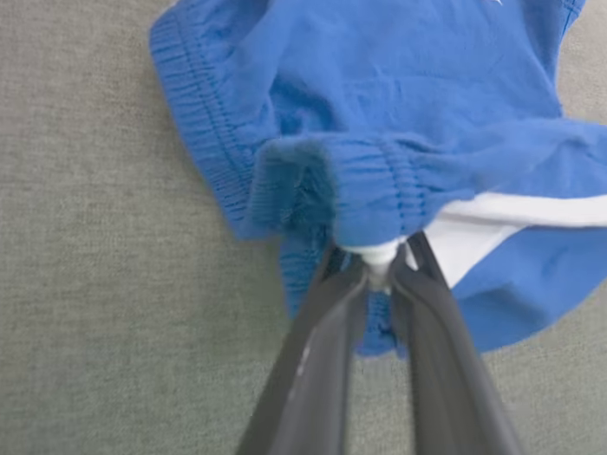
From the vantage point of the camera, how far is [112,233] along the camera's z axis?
154 millimetres

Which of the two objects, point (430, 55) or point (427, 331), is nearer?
point (427, 331)

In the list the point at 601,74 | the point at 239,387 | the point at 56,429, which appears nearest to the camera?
the point at 56,429

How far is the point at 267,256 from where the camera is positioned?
6.77 inches

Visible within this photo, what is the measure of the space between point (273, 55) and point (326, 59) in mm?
35

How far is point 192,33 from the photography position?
14.9 cm

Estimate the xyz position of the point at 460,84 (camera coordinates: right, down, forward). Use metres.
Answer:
(0.086, -0.079, 0.218)

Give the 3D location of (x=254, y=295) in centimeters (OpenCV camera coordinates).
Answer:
(-1.8, 2.5, 16.8)

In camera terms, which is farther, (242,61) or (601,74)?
(601,74)

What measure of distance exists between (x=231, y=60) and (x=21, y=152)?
0.076 meters

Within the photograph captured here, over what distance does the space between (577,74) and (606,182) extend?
0.556 ft

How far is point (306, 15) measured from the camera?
0.590 feet

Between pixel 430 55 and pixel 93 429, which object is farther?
pixel 430 55

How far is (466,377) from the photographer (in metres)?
0.063

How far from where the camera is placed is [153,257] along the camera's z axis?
0.158 metres

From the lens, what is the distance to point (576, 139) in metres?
0.165

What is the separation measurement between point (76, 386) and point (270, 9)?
0.145 metres

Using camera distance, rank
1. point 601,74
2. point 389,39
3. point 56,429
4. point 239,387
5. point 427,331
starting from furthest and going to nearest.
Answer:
point 601,74 > point 389,39 > point 239,387 > point 56,429 > point 427,331

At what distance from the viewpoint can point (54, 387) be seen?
0.470 ft

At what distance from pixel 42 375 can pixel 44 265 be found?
0.034 m

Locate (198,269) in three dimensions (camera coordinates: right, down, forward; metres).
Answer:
(-0.038, 0.014, 0.162)

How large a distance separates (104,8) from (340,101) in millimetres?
99

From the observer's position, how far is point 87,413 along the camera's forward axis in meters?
0.146
